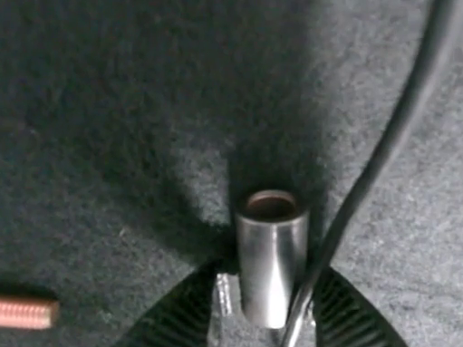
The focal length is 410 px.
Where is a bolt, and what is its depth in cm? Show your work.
Position in the image: (22, 313)
Edges: (22, 328), (24, 297)
Size in the image = √((24 - 22)² + (328 - 297)²) = 31 px
Physical size ≈ 1.2 cm
Distance from the camera = focal length · physical size / size in the image = 410 · 1.2 / 31 = 15.9 cm
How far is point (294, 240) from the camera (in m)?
0.112
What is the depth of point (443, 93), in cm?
11.4
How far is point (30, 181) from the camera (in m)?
0.129
